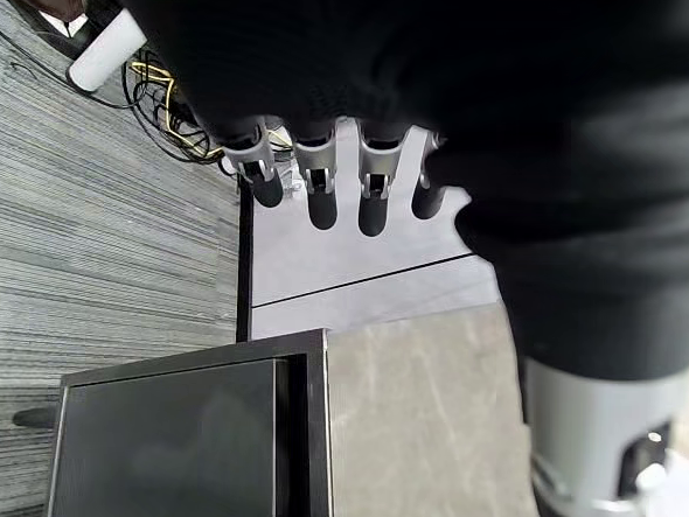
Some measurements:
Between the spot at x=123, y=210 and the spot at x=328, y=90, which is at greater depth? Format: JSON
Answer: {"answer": "spot at x=123, y=210"}
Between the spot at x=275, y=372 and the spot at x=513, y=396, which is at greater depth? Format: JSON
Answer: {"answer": "spot at x=275, y=372"}
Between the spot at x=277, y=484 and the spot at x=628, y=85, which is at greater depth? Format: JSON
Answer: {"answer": "spot at x=277, y=484"}
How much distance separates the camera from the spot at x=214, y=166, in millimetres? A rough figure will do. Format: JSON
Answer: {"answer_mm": 956}
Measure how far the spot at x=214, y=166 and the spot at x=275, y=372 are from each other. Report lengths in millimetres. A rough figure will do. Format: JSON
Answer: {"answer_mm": 799}
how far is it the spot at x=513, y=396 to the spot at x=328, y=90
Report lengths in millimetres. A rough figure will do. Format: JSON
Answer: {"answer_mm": 189}
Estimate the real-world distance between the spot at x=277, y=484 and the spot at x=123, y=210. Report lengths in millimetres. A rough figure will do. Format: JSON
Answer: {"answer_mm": 662}
